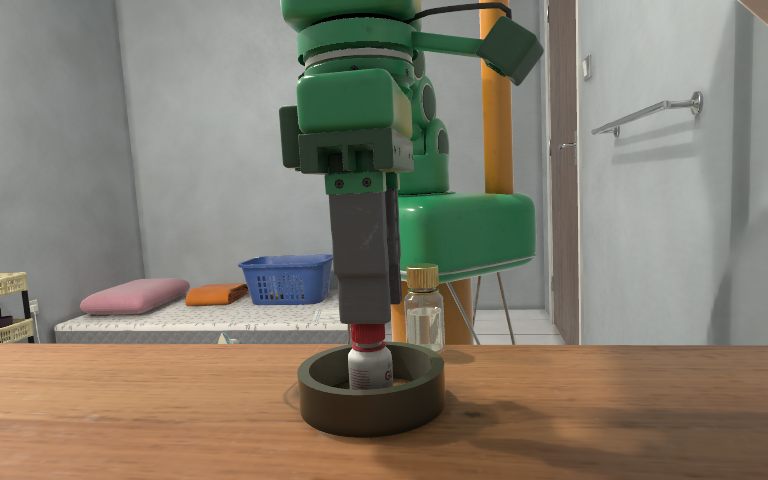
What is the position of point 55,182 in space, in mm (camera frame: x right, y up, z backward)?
(-1997, 350, -3054)

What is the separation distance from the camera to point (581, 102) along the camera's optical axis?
2066 mm

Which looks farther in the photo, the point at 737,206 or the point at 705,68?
the point at 705,68

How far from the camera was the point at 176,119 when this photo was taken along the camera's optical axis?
365.7 centimetres

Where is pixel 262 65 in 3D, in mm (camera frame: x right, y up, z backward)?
(-847, 1216, -3501)

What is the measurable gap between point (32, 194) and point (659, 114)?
10.395 ft

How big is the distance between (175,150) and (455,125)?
6.689 feet

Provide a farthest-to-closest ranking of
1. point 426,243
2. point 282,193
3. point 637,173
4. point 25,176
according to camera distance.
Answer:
1. point 282,193
2. point 25,176
3. point 637,173
4. point 426,243

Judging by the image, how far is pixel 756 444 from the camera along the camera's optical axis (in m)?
0.244

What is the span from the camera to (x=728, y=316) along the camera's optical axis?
3.044 feet

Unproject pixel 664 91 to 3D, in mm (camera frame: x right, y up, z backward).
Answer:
(667, 353, -1194)

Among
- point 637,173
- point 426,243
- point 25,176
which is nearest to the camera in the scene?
point 426,243

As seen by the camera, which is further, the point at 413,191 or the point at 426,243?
the point at 413,191

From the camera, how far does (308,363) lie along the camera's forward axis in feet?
1.055

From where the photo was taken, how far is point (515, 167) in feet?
10.811

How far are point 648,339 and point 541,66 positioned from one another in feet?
7.427

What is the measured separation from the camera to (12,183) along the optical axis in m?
2.767

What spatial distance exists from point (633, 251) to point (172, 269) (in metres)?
3.309

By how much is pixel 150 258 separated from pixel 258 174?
1094 millimetres

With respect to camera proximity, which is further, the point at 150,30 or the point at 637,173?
the point at 150,30

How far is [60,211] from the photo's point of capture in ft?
10.116

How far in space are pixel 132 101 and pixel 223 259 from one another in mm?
1340

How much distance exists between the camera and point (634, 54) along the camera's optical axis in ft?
4.586
